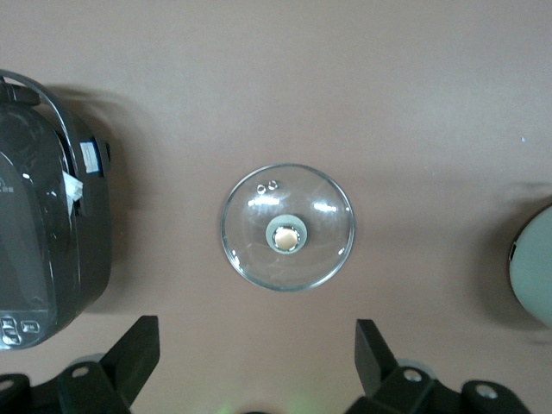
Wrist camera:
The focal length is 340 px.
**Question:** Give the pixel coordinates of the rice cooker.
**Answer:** (x=47, y=241)

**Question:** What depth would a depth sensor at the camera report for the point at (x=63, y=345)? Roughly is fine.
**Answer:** Approximately 67 cm.

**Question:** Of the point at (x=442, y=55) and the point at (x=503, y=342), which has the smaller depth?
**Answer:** Should be the point at (x=442, y=55).

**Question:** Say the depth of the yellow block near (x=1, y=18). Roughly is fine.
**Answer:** This image doesn't seem to have a yellow block in it.

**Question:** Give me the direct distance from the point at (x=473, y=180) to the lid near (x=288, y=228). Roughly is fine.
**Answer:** Straight line: 34 cm.

